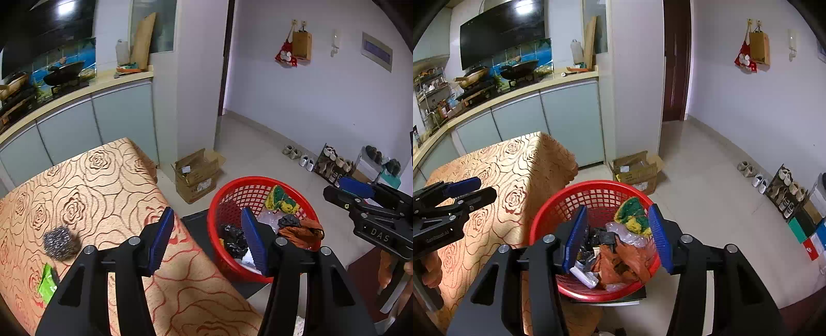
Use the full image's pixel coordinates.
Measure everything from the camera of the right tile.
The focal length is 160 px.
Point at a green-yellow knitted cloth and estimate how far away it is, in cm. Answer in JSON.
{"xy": [632, 215], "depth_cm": 24.5}
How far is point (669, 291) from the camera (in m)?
0.60
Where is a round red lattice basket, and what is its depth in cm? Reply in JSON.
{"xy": [594, 190], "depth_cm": 29.6}
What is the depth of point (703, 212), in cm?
96.0
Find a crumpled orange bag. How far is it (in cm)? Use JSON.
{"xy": [619, 261], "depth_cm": 16.5}
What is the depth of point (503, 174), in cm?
30.7
